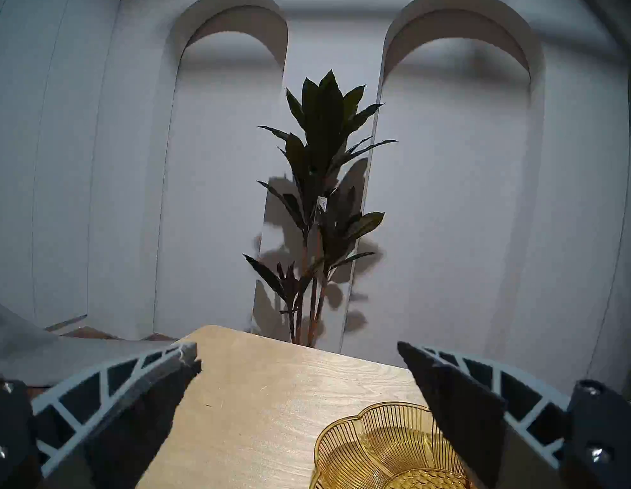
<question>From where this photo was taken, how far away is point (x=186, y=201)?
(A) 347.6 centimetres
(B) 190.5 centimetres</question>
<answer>(B) 190.5 centimetres</answer>
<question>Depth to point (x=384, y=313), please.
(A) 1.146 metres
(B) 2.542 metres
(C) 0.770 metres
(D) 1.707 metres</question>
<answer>(D) 1.707 metres</answer>
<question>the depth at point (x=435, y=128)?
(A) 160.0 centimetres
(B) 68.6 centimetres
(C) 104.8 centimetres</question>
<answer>(A) 160.0 centimetres</answer>
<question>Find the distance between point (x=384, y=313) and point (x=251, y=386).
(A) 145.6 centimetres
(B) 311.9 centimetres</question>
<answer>(A) 145.6 centimetres</answer>
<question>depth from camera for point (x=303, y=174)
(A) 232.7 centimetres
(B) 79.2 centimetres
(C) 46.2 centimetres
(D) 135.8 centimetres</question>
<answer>(D) 135.8 centimetres</answer>
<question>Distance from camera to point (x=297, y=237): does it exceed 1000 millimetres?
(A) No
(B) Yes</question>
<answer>(B) Yes</answer>
